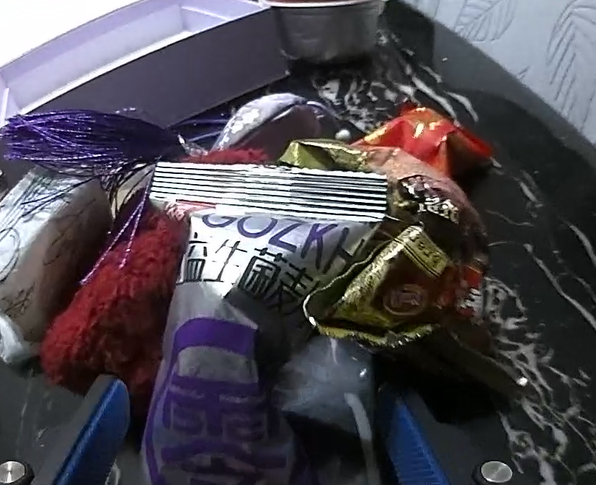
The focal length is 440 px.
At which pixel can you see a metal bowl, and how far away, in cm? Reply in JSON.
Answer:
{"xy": [323, 8], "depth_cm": 27.7}

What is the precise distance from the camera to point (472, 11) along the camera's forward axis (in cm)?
46.5

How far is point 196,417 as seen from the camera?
9.1 cm

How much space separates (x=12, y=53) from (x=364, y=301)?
478 millimetres

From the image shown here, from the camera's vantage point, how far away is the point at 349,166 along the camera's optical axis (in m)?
0.135

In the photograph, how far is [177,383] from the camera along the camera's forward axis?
0.307ft

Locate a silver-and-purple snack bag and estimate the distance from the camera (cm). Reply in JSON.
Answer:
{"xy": [241, 405], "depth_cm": 9.0}

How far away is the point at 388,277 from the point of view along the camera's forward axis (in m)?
0.103

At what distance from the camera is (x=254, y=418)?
0.299 ft

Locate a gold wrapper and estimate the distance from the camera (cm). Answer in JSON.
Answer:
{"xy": [406, 275], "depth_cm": 10.3}

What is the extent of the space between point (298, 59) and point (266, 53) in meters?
0.027

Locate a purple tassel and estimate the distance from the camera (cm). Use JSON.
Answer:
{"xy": [75, 141], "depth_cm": 14.9}

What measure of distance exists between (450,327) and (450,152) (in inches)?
4.22

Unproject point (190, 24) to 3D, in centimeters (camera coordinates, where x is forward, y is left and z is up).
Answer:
(44.4, 11.4, 24.5)

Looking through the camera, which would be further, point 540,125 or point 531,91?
point 531,91

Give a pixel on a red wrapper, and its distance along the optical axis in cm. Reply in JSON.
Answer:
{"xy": [428, 138], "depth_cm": 18.9}

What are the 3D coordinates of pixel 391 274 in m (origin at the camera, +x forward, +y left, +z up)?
(0.103, -0.022, -0.007)

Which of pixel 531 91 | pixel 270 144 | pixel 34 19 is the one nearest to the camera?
pixel 270 144

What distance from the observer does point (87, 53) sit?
416 millimetres

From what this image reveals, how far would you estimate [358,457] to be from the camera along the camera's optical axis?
12.8 cm

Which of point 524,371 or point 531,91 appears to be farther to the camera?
point 531,91

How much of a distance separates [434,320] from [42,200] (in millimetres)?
131
